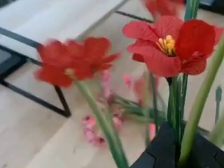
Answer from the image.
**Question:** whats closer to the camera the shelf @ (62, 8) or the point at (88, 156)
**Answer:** The point at (88, 156).

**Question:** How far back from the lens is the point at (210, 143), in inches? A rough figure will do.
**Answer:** Around 3 in.

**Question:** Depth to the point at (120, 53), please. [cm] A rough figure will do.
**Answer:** Around 60 cm.

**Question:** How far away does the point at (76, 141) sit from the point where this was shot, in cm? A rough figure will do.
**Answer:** Around 43 cm.

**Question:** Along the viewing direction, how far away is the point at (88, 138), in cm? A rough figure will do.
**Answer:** Around 43 cm.

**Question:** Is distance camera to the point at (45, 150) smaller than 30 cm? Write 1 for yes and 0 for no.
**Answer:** 0

